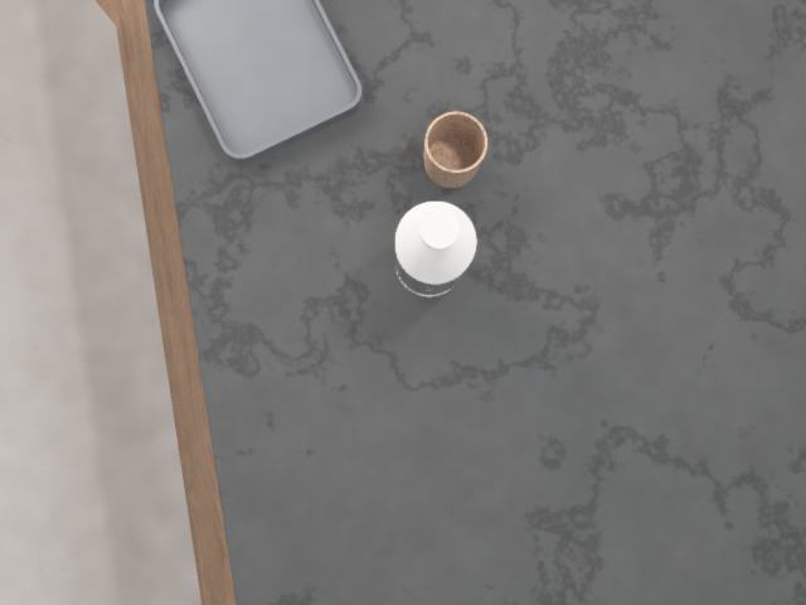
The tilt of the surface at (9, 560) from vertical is 0 degrees.
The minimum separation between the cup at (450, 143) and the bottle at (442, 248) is 4.3 cm.
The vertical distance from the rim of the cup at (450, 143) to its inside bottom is 5.9 cm.
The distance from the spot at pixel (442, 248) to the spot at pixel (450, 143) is 21.6 cm.
